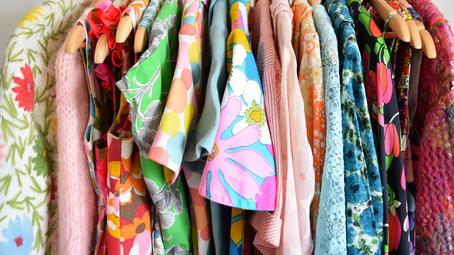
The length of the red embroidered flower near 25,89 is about 0.080 m.
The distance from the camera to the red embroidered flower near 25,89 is 0.503 m.
